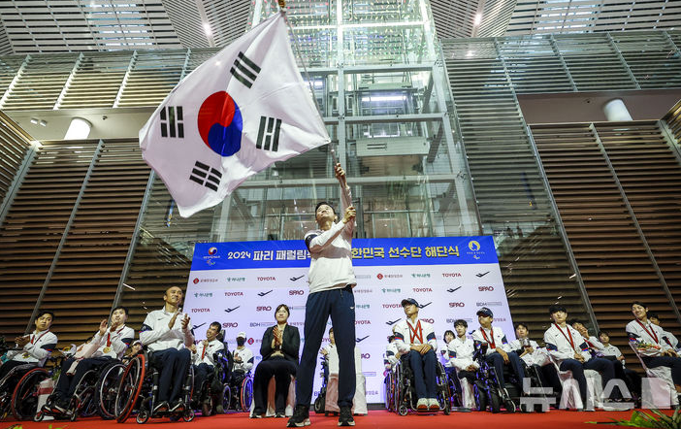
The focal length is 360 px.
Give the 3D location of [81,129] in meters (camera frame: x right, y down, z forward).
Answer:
(-5.91, -1.93, 8.16)

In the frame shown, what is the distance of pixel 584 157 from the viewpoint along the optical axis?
704 cm

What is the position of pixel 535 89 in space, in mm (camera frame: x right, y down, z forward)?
(4379, -2792, 8054)

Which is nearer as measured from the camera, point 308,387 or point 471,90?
point 308,387

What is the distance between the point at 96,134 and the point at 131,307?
5.27 metres

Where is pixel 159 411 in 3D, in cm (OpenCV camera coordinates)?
(-142, 155, 282)

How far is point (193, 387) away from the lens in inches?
134

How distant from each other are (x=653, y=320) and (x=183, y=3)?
1185 cm

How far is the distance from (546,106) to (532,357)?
6.36m

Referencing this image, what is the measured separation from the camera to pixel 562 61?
8480mm

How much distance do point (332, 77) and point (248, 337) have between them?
18.6 feet

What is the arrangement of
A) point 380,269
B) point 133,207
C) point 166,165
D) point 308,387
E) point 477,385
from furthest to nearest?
point 133,207 → point 380,269 → point 477,385 → point 166,165 → point 308,387

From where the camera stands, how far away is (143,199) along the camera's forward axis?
6.91m

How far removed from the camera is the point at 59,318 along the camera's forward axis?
5.75 metres

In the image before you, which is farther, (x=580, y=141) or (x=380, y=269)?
(x=580, y=141)

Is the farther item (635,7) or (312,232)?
(635,7)

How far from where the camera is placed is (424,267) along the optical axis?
17.6 feet

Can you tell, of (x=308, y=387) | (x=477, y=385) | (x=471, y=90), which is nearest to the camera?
(x=308, y=387)

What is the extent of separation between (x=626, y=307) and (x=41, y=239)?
9.95m

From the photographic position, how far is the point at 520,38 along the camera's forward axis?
28.6 feet

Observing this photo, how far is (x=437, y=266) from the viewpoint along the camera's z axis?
211 inches

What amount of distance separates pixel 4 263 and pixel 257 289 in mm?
4762

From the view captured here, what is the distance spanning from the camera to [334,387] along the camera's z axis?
146 inches
